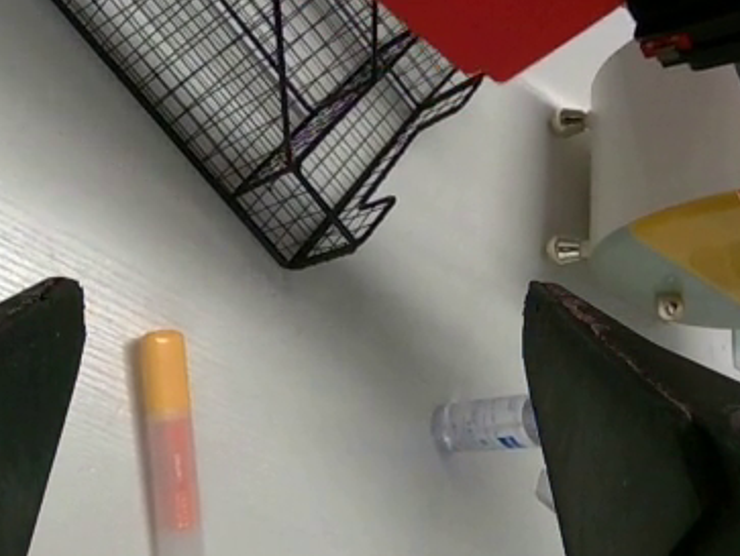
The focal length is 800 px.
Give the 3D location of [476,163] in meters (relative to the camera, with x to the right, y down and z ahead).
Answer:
(0.083, -0.091, 0.631)

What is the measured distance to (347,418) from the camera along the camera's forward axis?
502 millimetres

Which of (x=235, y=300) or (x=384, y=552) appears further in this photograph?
(x=384, y=552)

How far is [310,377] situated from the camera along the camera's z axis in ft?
1.61

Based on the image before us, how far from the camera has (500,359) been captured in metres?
0.60

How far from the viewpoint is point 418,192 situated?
0.58 m

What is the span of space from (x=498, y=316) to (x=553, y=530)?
157 millimetres

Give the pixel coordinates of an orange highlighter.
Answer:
[166, 451]

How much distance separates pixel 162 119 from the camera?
1.482 feet

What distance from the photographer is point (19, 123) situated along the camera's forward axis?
40.2cm

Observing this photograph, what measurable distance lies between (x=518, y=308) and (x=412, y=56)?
0.691ft

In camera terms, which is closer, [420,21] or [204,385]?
[420,21]

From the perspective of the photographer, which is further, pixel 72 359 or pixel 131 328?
pixel 131 328

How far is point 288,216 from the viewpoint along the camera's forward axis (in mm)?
500

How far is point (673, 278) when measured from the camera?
62.4 centimetres

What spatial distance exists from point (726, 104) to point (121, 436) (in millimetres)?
439

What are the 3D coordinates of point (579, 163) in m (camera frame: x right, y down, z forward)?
(0.188, -0.103, 0.722)

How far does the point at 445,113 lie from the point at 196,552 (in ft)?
1.17

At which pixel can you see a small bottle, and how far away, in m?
(486,424), 0.510 m
